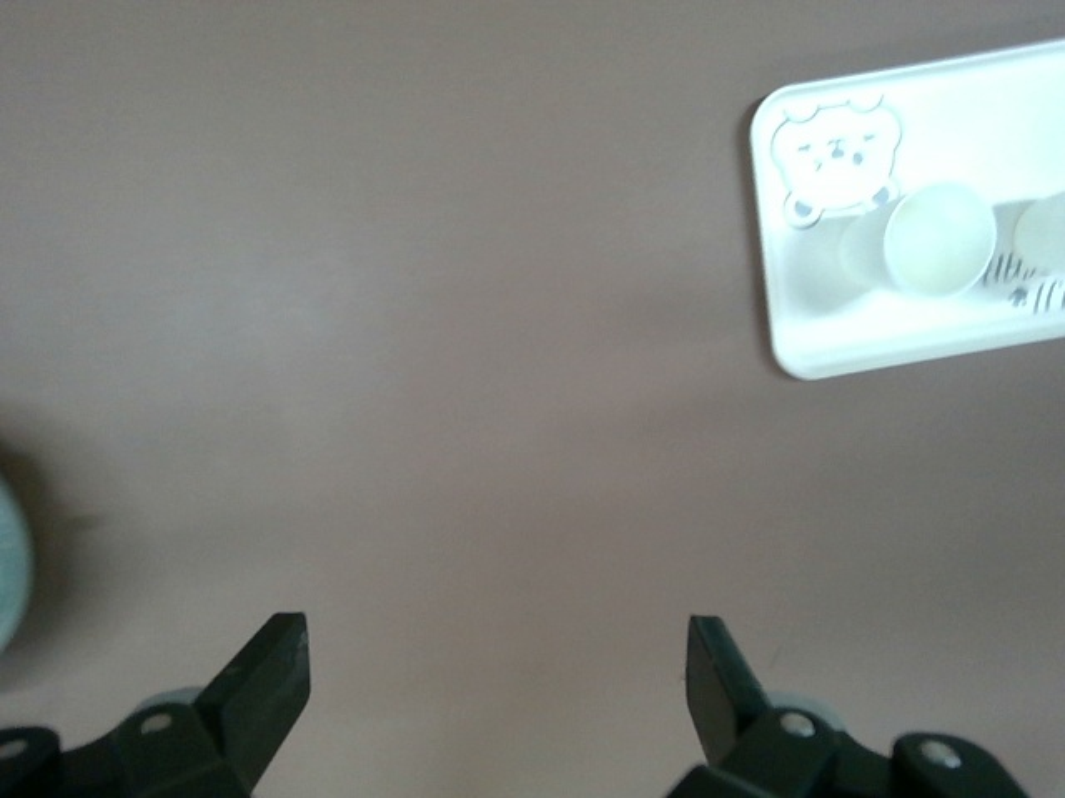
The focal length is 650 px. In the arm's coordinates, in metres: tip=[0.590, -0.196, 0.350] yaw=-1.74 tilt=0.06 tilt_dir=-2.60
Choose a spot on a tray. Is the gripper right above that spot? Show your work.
Tray: at (831, 325)
Where the gripper would land: (508, 425)
Offset right in the image ≈ 0.259 m
Offset up in the image ≈ 0.077 m
Image right, in the arm's axes = (cos(yaw), sin(yaw)) = (cos(-1.74), sin(-1.74)) = (-0.168, -0.986)
Image up, in the arm's axes = (-sin(yaw), cos(yaw)) = (0.986, -0.168)
Move = offset right · image right + offset up · image up = 0.259 · (-0.168, -0.986) + 0.077 · (0.986, -0.168) = (0.032, -0.268) m
Goal = tip + move = (0.590, -0.196) + (0.032, -0.268) = (0.622, -0.464) m
Length of the move = √(0.032² + (-0.268)²) = 0.270 m
Lined up (within 0.02 m)? 0.270 ≥ 0.02, so no
